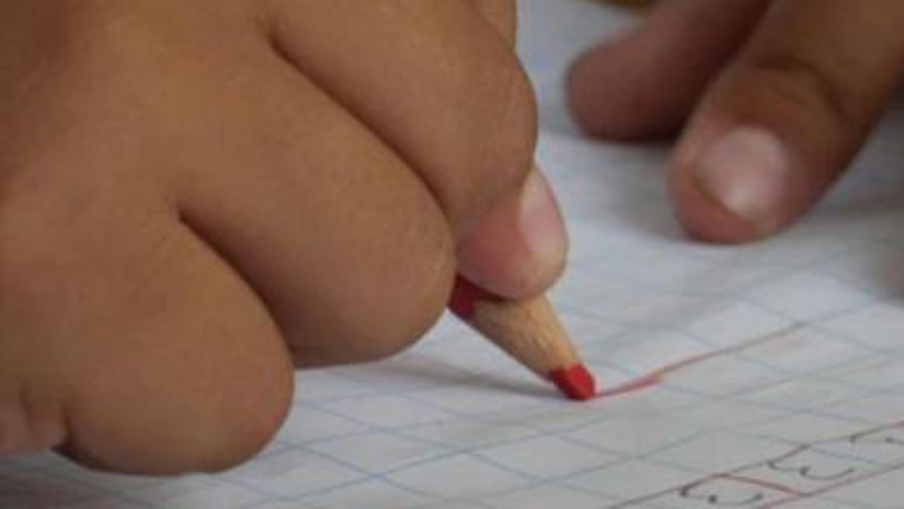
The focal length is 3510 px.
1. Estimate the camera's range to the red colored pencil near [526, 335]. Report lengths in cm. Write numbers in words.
Forty centimetres.
